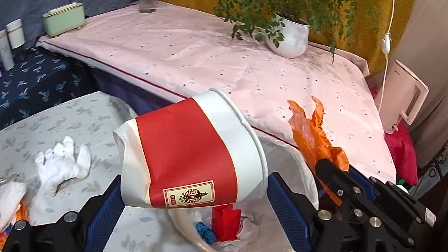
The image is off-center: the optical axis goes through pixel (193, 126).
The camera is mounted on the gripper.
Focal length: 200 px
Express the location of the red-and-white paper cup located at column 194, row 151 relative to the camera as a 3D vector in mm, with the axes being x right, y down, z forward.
(-1, 18, 113)
